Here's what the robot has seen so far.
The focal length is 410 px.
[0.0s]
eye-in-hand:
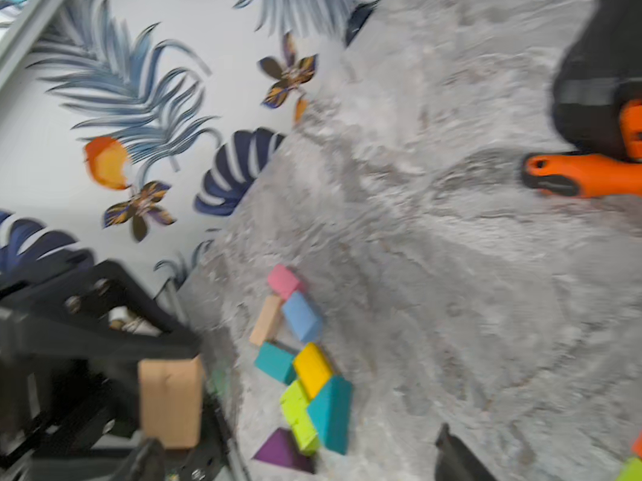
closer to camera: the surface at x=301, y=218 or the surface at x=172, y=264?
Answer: The surface at x=301, y=218.
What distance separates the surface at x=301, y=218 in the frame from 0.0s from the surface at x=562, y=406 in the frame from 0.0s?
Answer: 378mm.
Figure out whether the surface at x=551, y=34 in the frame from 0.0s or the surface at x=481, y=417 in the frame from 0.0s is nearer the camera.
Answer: The surface at x=481, y=417 in the frame from 0.0s.
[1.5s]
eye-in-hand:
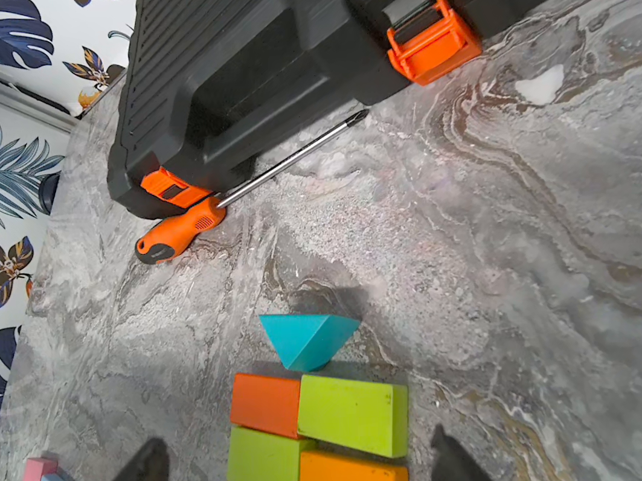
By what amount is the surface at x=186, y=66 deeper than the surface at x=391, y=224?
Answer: 61mm.
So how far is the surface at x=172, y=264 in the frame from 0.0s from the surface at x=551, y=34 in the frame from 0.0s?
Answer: 662mm.
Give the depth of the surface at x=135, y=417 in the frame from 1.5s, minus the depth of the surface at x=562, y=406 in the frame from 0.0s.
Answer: 94mm.
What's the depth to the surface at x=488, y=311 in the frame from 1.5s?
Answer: 194mm.
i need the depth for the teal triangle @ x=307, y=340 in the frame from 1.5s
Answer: 222mm.
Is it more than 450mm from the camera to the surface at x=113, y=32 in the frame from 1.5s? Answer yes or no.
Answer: Yes.
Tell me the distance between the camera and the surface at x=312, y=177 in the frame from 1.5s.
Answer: 295mm.
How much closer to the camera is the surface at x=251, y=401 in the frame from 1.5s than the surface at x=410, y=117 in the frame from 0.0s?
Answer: 260mm.
